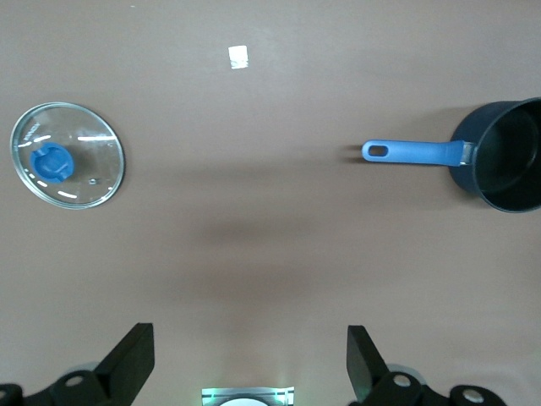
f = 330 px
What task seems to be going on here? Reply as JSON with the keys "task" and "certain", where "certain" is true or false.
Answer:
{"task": "possibly putting the glass lid on the pot", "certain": false}
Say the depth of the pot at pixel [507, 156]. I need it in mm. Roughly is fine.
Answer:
552 mm
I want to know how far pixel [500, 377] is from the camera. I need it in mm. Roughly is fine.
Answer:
713 mm
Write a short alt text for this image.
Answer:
Robot gripper facing a blue saucepan and a separate glass lid on a plain surface.
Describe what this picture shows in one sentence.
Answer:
A dark blue pot with a lighter blue handle and a round glass lid with a blue knob lie apart on a plain greyish surface, with black gripper parts at the bottom edge.
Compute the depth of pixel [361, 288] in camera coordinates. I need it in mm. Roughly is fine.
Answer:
631 mm
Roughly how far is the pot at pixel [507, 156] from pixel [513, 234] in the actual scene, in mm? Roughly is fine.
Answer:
156 mm
